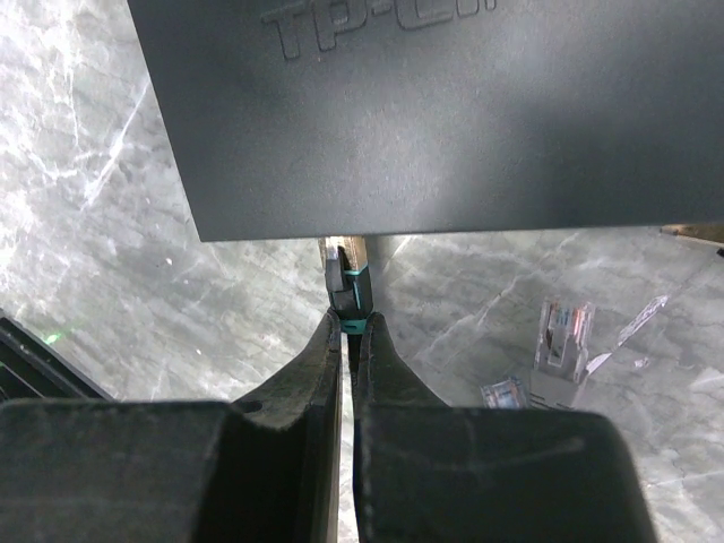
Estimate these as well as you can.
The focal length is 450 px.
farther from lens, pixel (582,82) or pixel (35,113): pixel (35,113)
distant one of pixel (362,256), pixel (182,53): pixel (362,256)
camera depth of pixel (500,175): 9 cm
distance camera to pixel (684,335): 12 cm
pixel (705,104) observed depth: 8 cm
